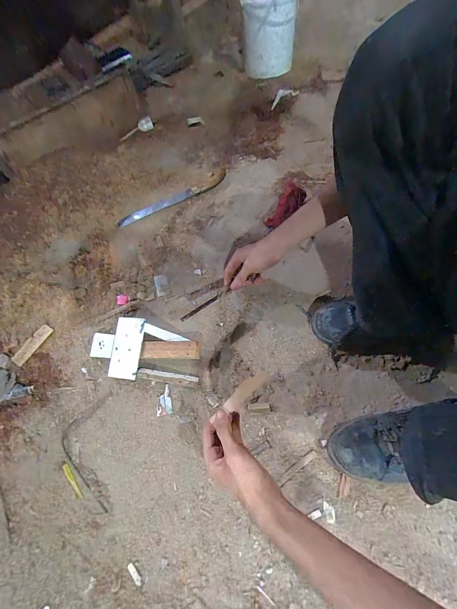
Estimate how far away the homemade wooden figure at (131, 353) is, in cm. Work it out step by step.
Endpoints: (90, 350), (197, 354)
Physical size: about 22.1 cm
Apparent size = sqrt((197 - 90)^2 + (354 - 350)^2) = 107 px
Focal length: about 270 px
Distance from the camera = focal length * physical size / apparent size = 270 * 22.1 / 107 = 55.8 cm
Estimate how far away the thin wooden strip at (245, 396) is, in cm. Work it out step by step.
Endpoints: (261, 373), (229, 413)
Physical size: about 7.8 cm
Apparent size = sqrt((261 - 229)^2 + (413 - 373)^2) = 51 px
Distance from the camera = focal length * physical size / apparent size = 270 * 7.8 / 51 = 41.3 cm
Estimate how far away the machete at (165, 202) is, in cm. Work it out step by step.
Endpoints: (118, 227), (225, 173)
Physical size: about 31.6 cm
Apparent size = sqrt((225 - 118)^2 + (227 - 173)^2) = 120 px
Distance from the camera = focal length * physical size / apparent size = 270 * 31.6 / 120 = 71.1 cm
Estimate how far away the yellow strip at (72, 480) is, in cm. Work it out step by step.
Endpoints: (64, 463), (81, 498)
Physical size: about 7.1 cm
Apparent size = sqrt((81 - 64)^2 + (498 - 463)^2) = 39 px
Distance from the camera = focal length * physical size / apparent size = 270 * 7.1 / 39 = 49.2 cm
